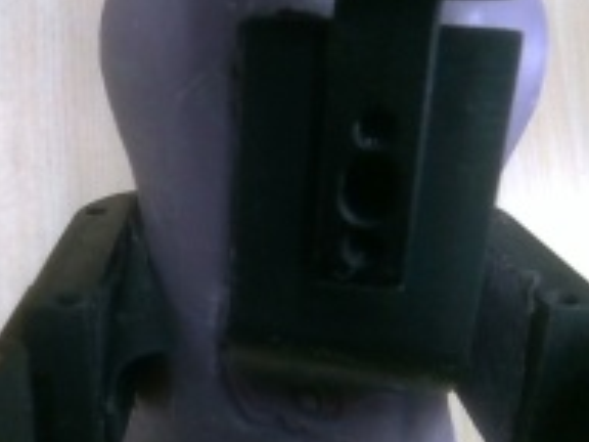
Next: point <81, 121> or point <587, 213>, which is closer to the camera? point <81, 121>
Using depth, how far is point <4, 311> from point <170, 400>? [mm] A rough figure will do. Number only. 117
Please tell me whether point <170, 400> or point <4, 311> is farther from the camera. point <4, 311>
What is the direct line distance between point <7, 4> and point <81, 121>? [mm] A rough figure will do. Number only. 40
